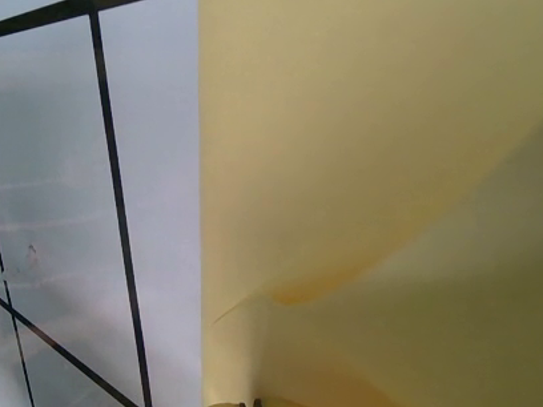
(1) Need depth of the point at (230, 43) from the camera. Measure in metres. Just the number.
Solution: 0.080
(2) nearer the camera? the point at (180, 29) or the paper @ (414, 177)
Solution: paper @ (414, 177)
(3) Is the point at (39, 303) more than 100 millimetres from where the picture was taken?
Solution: yes
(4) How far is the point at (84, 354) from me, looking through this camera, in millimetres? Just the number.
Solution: 154
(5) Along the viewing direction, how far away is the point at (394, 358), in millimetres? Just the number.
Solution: 70
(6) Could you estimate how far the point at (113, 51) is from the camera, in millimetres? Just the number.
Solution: 104
